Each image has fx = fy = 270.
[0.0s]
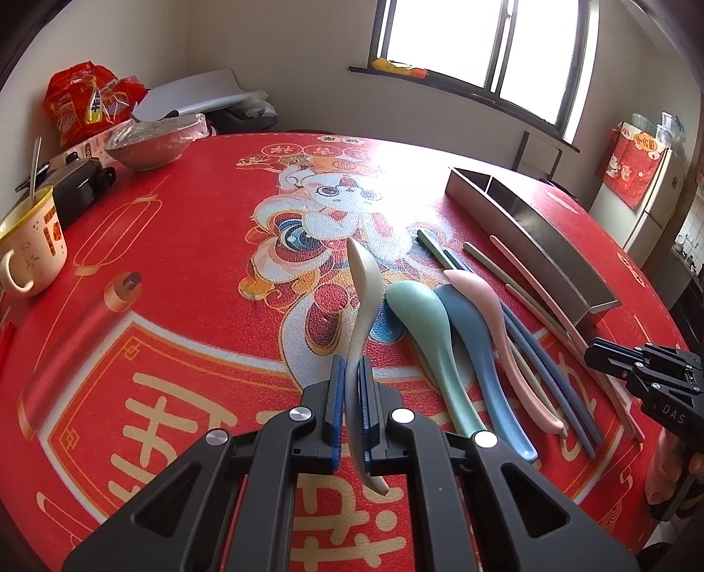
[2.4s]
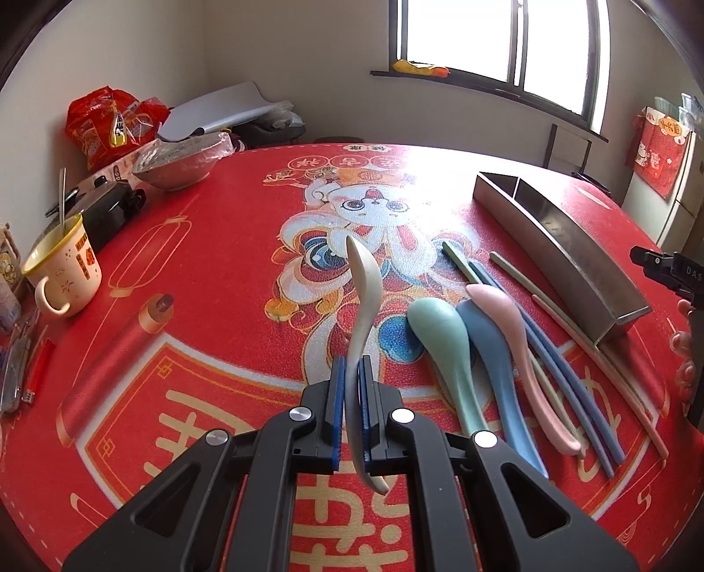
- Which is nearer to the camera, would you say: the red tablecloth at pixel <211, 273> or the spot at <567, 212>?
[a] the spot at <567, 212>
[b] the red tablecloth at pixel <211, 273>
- [b] the red tablecloth at pixel <211, 273>
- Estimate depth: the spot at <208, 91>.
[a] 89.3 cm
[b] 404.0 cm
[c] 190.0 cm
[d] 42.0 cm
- [a] 89.3 cm
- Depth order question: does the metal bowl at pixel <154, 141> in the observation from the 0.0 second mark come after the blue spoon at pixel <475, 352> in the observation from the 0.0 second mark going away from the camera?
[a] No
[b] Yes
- [b] Yes
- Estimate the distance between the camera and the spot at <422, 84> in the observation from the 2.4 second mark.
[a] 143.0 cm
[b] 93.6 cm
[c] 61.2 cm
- [b] 93.6 cm
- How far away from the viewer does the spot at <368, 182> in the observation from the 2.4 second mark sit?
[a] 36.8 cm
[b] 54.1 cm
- [a] 36.8 cm
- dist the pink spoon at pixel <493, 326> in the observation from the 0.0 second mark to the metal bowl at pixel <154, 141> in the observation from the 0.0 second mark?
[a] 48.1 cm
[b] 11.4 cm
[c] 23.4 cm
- [a] 48.1 cm
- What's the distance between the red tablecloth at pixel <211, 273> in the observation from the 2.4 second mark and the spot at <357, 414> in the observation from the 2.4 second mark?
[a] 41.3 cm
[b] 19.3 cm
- [b] 19.3 cm
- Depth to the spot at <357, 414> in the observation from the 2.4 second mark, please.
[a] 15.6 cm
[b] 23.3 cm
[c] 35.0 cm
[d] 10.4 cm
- [d] 10.4 cm
